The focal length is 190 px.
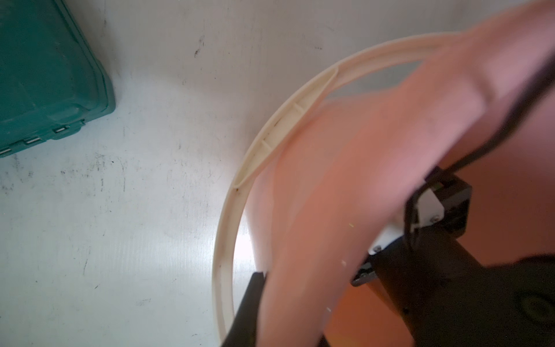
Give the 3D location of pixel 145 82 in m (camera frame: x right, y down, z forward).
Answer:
(-0.151, -0.097, 0.223)

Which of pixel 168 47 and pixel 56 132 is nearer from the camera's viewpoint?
pixel 56 132

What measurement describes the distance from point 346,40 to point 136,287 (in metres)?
0.43

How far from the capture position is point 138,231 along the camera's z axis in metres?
0.24

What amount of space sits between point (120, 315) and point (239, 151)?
0.25 m

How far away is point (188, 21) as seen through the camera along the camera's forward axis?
228 millimetres

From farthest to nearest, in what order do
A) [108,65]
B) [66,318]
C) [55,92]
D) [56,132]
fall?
1. [66,318]
2. [108,65]
3. [56,132]
4. [55,92]

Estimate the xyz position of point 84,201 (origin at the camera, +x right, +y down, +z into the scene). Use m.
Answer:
(-0.220, 0.032, 0.222)

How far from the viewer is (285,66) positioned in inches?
10.47

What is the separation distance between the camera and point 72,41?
0.17 metres

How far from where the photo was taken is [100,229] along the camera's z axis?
23.0 cm

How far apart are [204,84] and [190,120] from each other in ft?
0.15

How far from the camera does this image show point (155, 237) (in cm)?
24.8

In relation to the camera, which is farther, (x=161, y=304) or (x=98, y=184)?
(x=161, y=304)

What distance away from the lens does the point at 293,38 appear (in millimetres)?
264

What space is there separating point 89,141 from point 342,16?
1.176ft

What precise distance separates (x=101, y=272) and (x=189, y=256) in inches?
3.92

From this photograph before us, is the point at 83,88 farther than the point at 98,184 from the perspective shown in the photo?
No

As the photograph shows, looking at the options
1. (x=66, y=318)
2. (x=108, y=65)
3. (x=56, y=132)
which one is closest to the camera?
(x=56, y=132)

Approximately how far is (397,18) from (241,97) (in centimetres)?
27.6

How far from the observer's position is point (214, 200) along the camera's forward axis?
0.26m

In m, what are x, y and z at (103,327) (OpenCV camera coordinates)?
(-0.219, 0.184, 0.245)

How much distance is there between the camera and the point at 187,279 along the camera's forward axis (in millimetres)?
266
